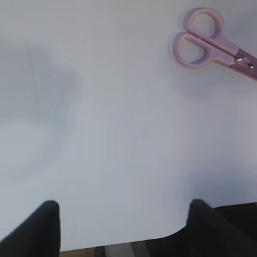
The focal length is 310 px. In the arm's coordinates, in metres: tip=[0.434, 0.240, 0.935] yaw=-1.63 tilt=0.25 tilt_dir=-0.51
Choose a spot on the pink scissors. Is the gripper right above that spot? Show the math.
Pink scissors: pixel (229, 55)
Where the gripper would land: (100, 152)
Gap right in the picture ≈ 0.117 m
Gap up in the picture ≈ 0.089 m
Picture right, in the arm's axes = (cos(yaw), sin(yaw)) = (cos(-1.63), sin(-1.63)) = (-0.059, -0.998)
Picture up, in the arm's axes = (-sin(yaw), cos(yaw)) = (0.998, -0.059)
Move = gap right * picture right + gap up * picture up = 0.117 * (-0.059, -0.998) + 0.089 * (0.998, -0.059) = (0.082, -0.122) m
New position = tip + move = (0.434, 0.240) + (0.082, -0.122) = (0.516, 0.118) m
Length of the move = sqrt(0.082^2 + (-0.122)^2) = 0.147 m
Lined up (within 0.02 m)? 0.147 >= 0.02, so no
